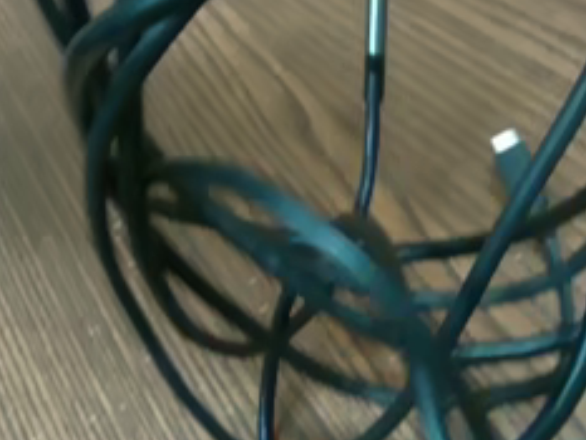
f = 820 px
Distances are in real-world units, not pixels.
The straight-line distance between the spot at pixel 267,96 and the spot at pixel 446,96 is 2.9 in.
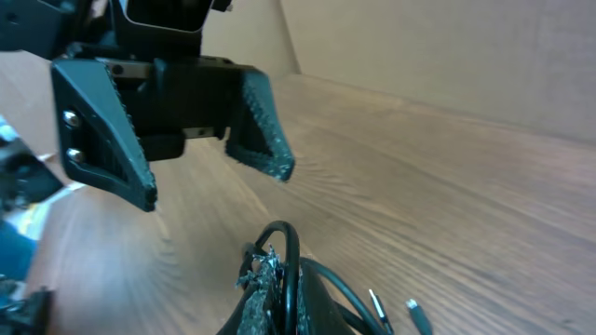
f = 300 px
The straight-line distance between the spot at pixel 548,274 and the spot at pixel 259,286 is 13.4 in.
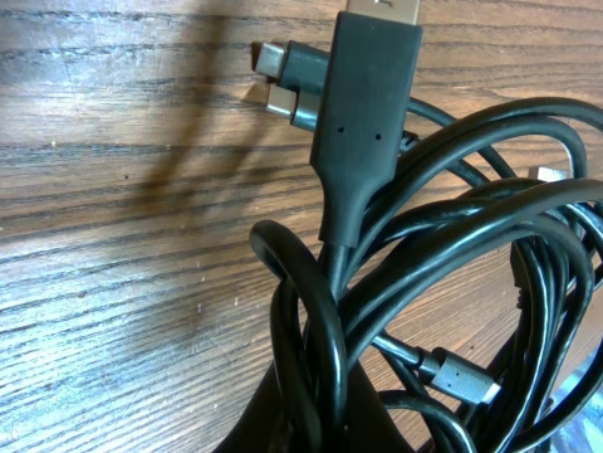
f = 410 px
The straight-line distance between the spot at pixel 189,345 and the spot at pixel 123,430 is 1.3 in.
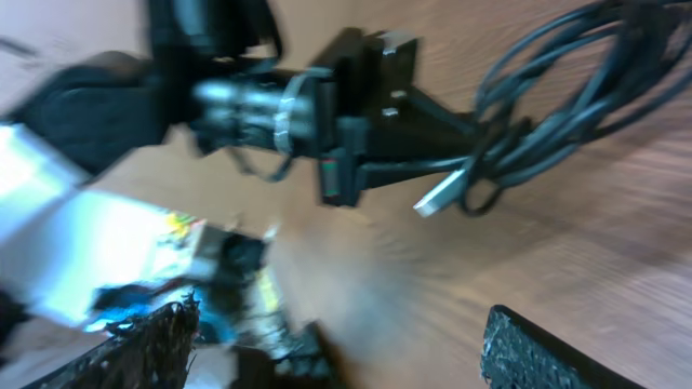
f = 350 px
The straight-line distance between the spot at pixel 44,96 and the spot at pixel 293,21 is 30.8 in.
